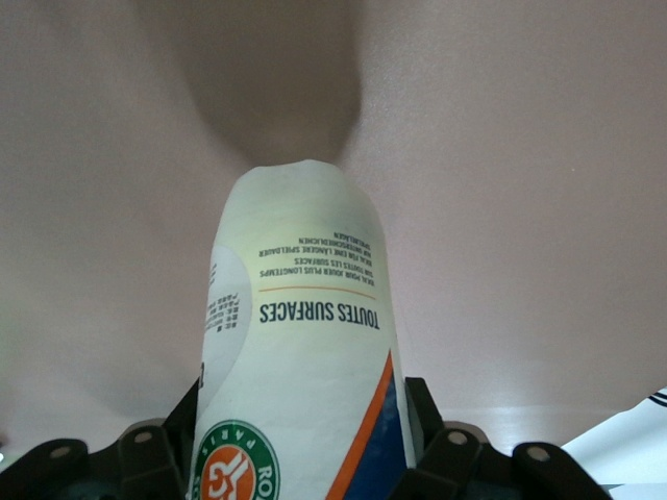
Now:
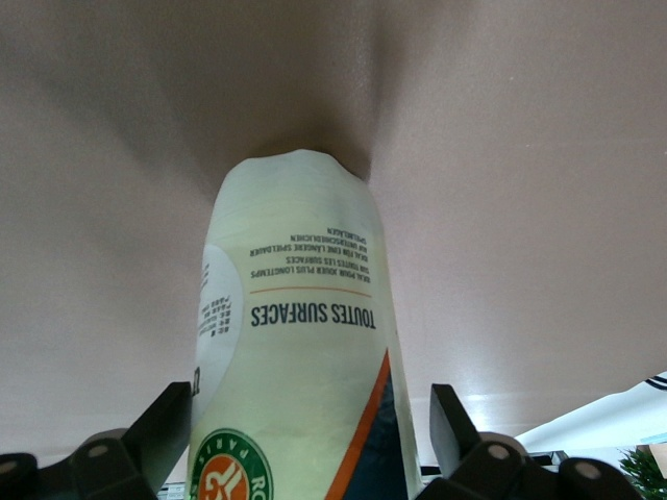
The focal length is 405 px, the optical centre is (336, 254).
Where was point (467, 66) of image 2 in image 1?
[390, 108]
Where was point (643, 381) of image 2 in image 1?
[647, 398]
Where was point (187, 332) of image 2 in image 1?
[200, 332]
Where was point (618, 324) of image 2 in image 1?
[595, 331]
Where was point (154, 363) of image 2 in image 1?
[174, 362]
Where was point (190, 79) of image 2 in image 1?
[191, 124]
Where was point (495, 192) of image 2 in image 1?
[439, 204]
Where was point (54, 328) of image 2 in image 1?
[92, 326]
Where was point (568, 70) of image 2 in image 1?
[469, 108]
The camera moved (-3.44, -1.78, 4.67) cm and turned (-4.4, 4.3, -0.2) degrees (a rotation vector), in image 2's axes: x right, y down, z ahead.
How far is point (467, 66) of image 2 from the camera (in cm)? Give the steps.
Match in image 1: (390, 108)
Lens distortion: small
Without the rotation = (390, 108) rotated by (4.4, -4.3, 0.2) degrees = (361, 73)
Disparity in x = 361 - 467 = -106 px
Pixels from centre = 361 - 336 = 25 px
Depth = (focal length * move right - pixels from centre * move ahead) / disparity = (405 * (-3.44) - 25 * 4.67) / (-106) = (-1393.2 - 116.75) / (-106) = -1509.95 / (-106) = 14.2 cm
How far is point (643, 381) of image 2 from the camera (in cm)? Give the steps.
Match in image 1: (647, 398)
Lens distortion: small
Without the rotation = (647, 398) rotated by (4.4, -4.3, 0.2) degrees = (594, 358)
Disparity in x = 594 - 643 = -49 px
Pixels from centre = 594 - 336 = 258 px
Depth = (focal length * move right - pixels from centre * move ahead) / disparity = (405 * (-3.44) - 258 * 4.67) / (-49) = (-1393.2 - 1204.86) / (-49) = -2598.06 / (-49) = 53.0 cm
